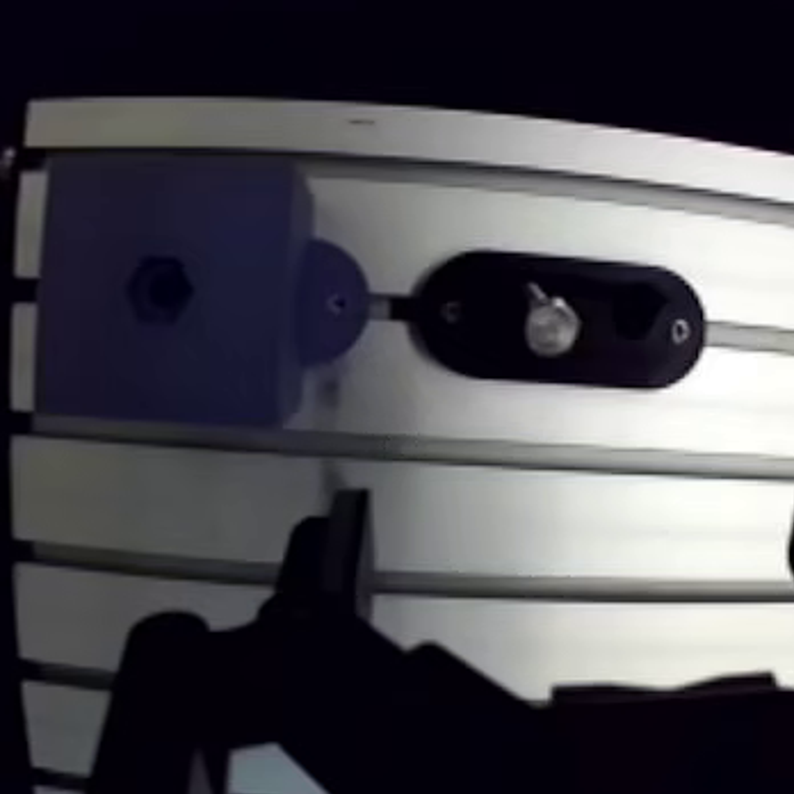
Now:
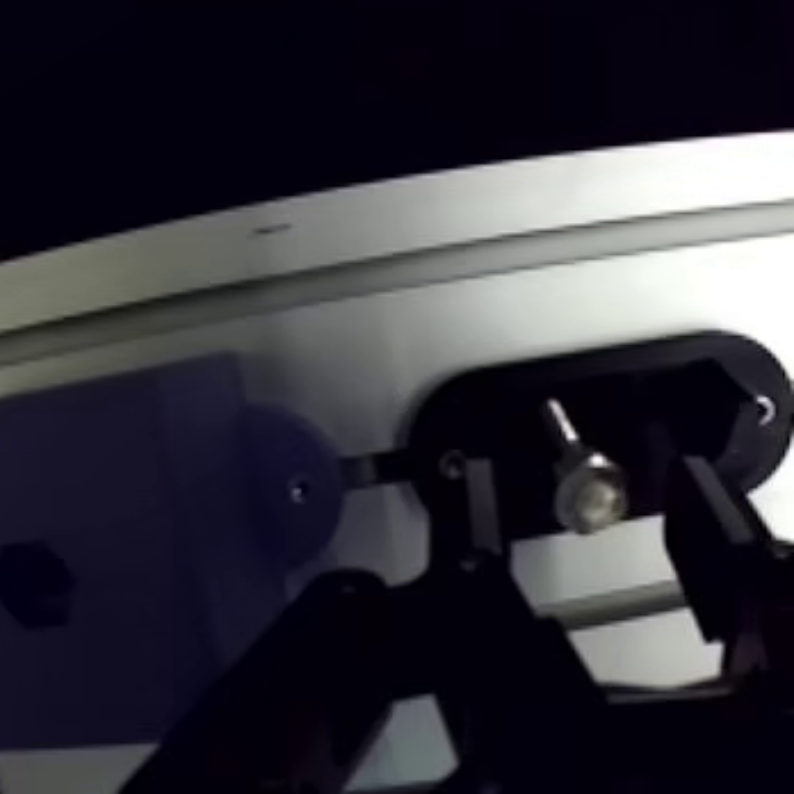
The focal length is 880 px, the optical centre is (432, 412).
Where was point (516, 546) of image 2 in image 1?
[475, 384]
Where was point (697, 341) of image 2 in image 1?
[644, 270]
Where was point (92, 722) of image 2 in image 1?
[166, 402]
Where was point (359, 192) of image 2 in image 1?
[430, 112]
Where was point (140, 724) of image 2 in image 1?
[208, 418]
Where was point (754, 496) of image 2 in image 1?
[657, 395]
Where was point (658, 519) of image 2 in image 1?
[582, 390]
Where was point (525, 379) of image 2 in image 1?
[516, 264]
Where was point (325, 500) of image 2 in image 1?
[353, 317]
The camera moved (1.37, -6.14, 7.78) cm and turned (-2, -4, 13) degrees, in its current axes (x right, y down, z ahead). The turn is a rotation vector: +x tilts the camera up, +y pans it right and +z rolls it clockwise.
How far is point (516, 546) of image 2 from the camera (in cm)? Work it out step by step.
Match in image 1: (475, 384)
Lens distortion: small
Corrected for the turn = (475, 384) rotated by (2, 4, -13) degrees = (526, 337)
Parallax in y = 337 - 546 = -209 px
Pixels from centre = 337 - 412 = -75 px
Depth = (focal length × move down - pixels from centre × move ahead) / parallax = (880 × (-6.14) - (-75) × 7.78) / (-209) = (-5403.2 - (-583.5)) / (-209) = -4819.7 / (-209) = 23.1 cm
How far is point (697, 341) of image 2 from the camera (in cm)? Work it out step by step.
Match in image 1: (644, 270)
Lens distortion: too large to triangulate
Estimated depth ≈ 22.2 cm
